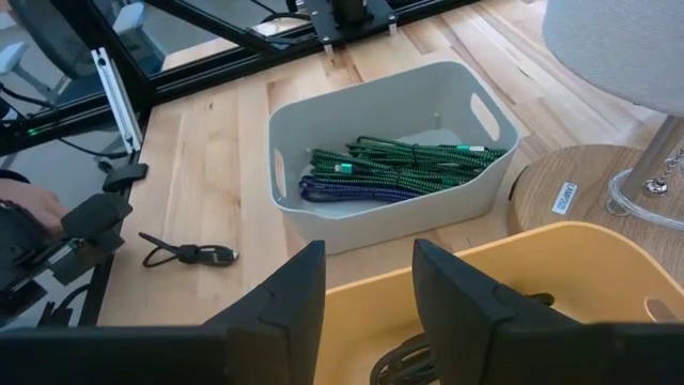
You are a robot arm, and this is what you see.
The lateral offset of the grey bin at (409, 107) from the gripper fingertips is 62mm right.
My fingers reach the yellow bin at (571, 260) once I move 137mm right, 60mm down and 94mm forward.
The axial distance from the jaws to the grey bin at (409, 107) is 274mm.
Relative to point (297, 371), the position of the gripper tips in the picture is higher.
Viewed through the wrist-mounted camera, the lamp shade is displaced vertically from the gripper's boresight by 66mm up.
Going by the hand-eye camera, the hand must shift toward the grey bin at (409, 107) up.
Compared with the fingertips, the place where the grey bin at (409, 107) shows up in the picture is higher.
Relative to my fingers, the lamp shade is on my right.
